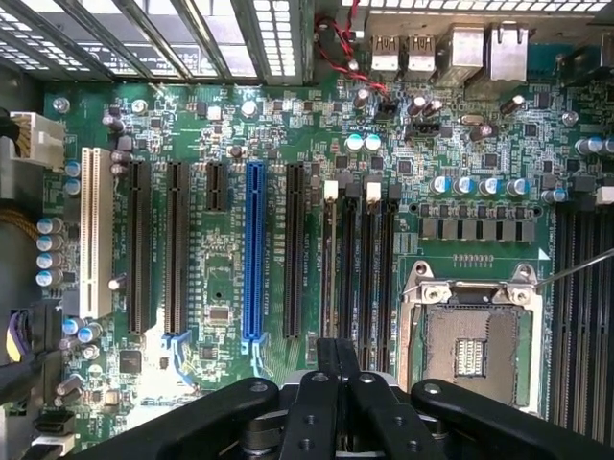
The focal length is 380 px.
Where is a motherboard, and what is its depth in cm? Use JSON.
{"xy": [244, 224], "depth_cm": 20.2}
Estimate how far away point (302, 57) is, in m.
0.170
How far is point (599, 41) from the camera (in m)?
0.177
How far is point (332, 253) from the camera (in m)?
0.200
